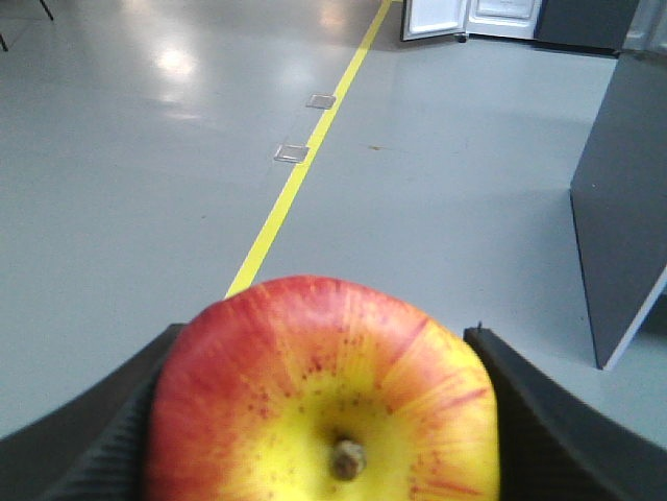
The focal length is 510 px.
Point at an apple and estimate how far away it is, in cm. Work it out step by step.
Location: (309, 388)
Edges: (156, 388), (492, 388)
Size in the image = 492 − 156 = 336 px
Actual size ≈ 6.3 cm
Depth = focal length × actual size ÷ size in the image = 510 × 6.3 ÷ 336 = 9.6 cm
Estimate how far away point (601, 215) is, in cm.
149.4
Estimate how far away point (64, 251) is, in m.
1.666
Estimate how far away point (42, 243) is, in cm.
169.3
